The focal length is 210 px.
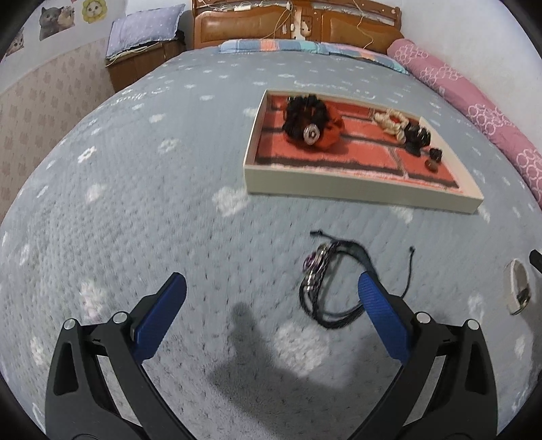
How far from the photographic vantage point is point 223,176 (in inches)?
9.11

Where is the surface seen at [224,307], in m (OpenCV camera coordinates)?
(-0.035, 0.069, 0.144)

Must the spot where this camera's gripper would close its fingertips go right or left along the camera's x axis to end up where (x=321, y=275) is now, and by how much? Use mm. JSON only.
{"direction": "right", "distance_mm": 38}

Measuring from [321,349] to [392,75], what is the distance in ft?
4.222

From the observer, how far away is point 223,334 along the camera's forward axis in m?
0.131

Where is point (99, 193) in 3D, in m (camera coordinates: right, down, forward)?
(-0.231, -0.030, 0.211)

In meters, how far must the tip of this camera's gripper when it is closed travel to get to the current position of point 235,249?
0.055

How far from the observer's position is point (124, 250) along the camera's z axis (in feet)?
0.541

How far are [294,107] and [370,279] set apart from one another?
22.1 centimetres

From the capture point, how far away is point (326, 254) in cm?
15.8

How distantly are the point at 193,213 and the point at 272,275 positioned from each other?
0.322 feet

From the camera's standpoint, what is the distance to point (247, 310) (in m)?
0.144

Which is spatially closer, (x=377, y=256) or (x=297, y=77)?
(x=377, y=256)

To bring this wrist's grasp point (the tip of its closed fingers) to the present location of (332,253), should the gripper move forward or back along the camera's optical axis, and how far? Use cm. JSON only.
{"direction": "forward", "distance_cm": 3.1}

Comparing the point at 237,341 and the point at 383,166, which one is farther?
the point at 383,166

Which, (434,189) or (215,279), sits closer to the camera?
(215,279)

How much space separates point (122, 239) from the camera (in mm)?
172

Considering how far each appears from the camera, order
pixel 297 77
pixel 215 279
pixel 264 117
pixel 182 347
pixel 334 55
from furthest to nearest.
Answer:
pixel 334 55
pixel 297 77
pixel 264 117
pixel 215 279
pixel 182 347

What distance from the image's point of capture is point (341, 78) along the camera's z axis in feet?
1.887

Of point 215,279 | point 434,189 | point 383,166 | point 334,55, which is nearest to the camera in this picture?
point 215,279

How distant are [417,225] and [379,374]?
6.26 inches

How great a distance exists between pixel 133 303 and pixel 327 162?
25.7 centimetres

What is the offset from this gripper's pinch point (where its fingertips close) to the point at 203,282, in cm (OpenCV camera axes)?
(-5.4, 1.9, 2.5)

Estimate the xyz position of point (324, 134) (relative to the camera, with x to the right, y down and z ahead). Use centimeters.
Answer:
(6.7, -10.2, 24.5)

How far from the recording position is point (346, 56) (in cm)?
100.1

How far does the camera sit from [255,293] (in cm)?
15.2

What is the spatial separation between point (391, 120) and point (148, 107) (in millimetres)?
525
